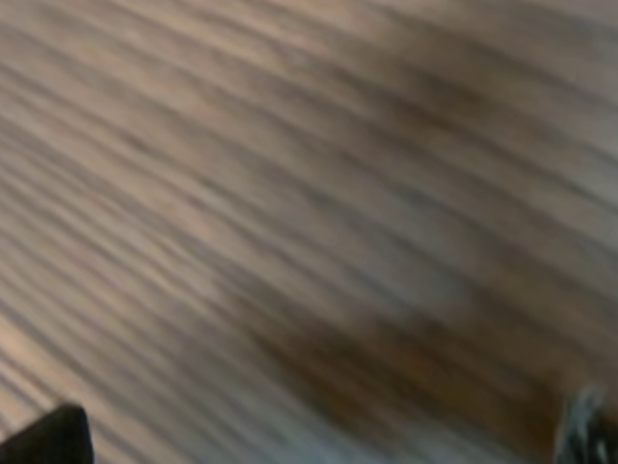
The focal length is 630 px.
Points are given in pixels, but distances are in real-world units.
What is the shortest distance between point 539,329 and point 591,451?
0.022m

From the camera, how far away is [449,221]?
0.109 m

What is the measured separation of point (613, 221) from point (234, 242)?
69 mm

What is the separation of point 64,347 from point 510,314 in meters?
0.096

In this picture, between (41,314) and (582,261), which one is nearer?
(582,261)

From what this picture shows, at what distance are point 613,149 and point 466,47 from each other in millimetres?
30

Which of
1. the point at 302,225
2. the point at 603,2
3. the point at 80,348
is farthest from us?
the point at 80,348

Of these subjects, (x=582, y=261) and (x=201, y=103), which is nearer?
(x=582, y=261)

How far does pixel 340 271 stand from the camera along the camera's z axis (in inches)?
4.60

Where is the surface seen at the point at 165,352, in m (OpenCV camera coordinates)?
(-0.030, 0.025, 0.132)

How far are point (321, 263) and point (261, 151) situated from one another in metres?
0.025

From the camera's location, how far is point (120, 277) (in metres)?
0.136

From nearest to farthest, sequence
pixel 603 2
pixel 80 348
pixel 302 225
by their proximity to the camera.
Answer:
pixel 603 2 → pixel 302 225 → pixel 80 348

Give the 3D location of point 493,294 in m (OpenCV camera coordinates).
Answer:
(0.031, 0.011, 0.106)

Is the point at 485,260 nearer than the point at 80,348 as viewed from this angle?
Yes

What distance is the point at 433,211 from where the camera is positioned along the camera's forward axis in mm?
110

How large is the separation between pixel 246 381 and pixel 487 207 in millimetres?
57

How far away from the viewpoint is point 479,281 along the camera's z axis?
107 mm

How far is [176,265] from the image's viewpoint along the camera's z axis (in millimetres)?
131

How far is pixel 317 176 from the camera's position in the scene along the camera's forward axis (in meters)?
0.119

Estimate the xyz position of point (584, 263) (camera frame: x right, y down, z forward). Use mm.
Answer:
(45, 5, 101)

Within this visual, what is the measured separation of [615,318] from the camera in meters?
0.099

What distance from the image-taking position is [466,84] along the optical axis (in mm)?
108
